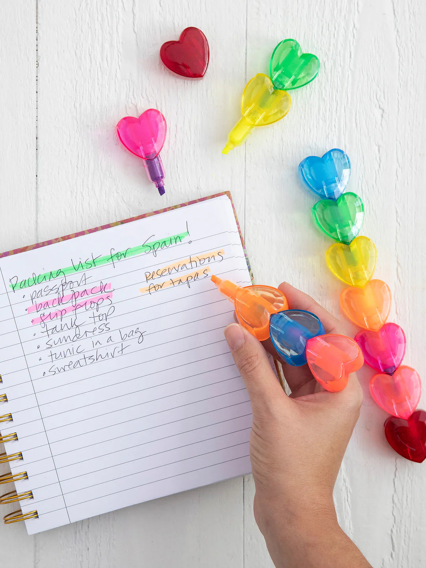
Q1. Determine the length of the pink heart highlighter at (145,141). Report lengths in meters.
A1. 0.053 m

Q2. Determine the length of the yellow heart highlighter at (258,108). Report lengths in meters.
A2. 0.055 m

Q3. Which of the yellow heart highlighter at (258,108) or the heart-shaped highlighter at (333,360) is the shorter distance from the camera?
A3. the heart-shaped highlighter

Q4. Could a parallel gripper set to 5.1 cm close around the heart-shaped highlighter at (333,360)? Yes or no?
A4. yes

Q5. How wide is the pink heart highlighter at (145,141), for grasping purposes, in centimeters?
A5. 2.7 cm

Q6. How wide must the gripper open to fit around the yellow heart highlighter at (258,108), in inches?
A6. 1.1 in

